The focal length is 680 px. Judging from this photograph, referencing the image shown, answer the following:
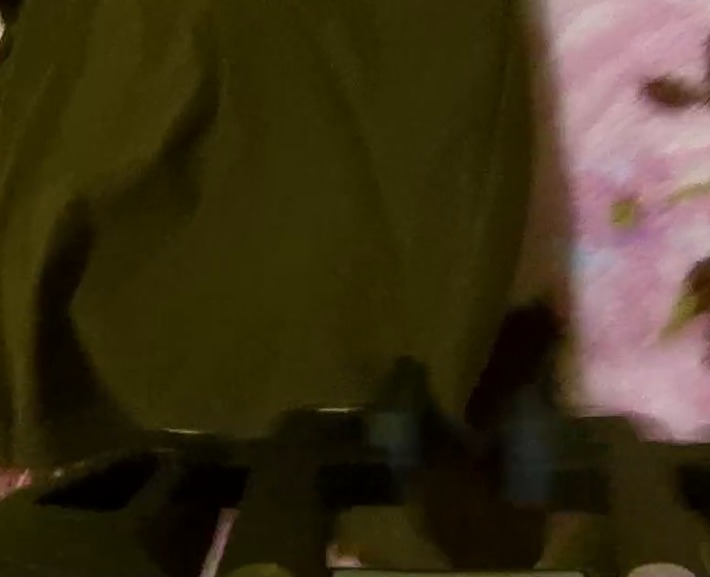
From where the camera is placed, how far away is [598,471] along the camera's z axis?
0.075m

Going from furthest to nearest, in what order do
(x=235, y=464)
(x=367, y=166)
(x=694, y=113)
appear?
(x=367, y=166) → (x=694, y=113) → (x=235, y=464)

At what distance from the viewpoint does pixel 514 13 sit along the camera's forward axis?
16.2cm

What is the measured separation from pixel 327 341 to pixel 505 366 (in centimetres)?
5.7

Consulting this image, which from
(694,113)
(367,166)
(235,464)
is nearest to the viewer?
(235,464)

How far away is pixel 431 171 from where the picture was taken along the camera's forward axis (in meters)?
0.171

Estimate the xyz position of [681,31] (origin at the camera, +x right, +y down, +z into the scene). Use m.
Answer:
(0.075, -0.061, 0.137)

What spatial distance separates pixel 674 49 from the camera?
0.454 feet

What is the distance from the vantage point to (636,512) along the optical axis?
6.3cm

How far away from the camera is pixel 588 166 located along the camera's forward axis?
0.154 metres

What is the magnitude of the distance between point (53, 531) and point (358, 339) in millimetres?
123

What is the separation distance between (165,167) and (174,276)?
0.141ft

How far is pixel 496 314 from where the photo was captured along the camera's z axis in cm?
15.3

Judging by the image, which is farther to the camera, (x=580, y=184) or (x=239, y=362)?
(x=239, y=362)

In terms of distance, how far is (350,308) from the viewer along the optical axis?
7.36 inches

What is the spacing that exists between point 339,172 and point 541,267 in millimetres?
69

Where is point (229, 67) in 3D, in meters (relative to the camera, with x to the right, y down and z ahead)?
(-0.047, -0.078, 0.233)

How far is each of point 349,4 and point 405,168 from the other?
0.205 feet

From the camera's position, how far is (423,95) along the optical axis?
175mm

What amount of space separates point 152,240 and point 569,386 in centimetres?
17.4

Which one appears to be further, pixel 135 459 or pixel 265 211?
pixel 265 211

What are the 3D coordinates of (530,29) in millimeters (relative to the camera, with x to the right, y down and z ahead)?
(45, -69, 166)
